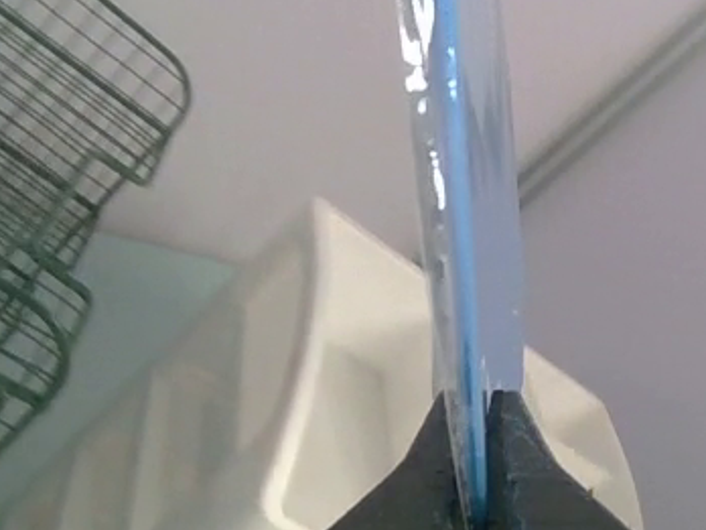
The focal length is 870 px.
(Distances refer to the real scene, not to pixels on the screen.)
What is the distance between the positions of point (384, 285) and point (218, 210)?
1.277ft

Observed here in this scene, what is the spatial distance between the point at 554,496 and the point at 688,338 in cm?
79.7

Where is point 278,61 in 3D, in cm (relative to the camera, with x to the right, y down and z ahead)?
(-5.4, -15.8, 70.8)

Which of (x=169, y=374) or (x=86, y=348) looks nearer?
(x=169, y=374)

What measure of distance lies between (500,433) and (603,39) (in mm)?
811

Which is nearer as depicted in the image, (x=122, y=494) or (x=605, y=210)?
(x=122, y=494)

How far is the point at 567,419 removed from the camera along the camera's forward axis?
0.497 meters

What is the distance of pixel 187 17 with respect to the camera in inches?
25.34

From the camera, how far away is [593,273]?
90.4cm

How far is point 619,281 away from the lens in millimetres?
883

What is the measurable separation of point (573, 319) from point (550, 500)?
844 millimetres

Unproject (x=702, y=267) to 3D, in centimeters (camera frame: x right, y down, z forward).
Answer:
(35.0, 0.1, 82.9)

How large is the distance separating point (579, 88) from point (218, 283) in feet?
1.359

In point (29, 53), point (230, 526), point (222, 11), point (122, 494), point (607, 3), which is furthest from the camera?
point (607, 3)

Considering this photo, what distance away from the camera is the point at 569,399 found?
19.76 inches

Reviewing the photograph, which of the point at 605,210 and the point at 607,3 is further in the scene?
the point at 605,210

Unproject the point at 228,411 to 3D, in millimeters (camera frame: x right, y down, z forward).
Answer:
(-49, 61, 370)

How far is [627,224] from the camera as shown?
2.923 feet

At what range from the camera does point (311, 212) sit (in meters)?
0.418

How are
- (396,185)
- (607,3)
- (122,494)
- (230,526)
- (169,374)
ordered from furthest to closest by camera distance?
1. (396,185)
2. (607,3)
3. (169,374)
4. (122,494)
5. (230,526)

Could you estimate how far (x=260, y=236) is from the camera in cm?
86.3

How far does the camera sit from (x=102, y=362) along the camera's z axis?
0.656m

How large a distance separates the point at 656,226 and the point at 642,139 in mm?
99
